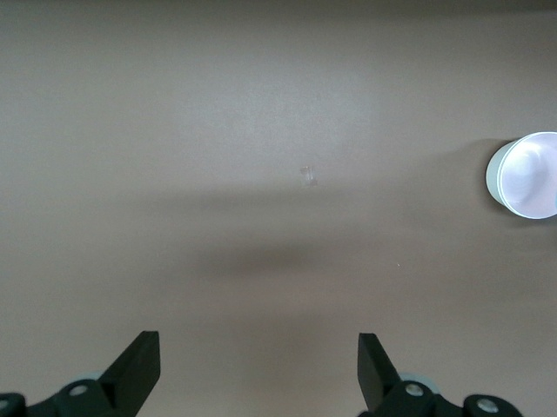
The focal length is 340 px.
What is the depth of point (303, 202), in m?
0.510
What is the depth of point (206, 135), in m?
0.488
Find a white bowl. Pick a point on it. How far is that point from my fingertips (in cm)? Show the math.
Where the fingertips would meet: at (260, 339), depth ≈ 16.4 cm
White bowl: at (520, 175), depth ≈ 49.9 cm
Forward = object depth - fingertip depth = 49.9 - 16.4 = 33.5 cm
Right of the fingertips ≈ 36.8 cm
Down from the fingertips ≈ -11.7 cm
Straight-line distance = √(forward² + right² + down²) = √(33.5² + 36.8² + (-11.7)²) = 51.1 cm
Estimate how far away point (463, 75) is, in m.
0.484
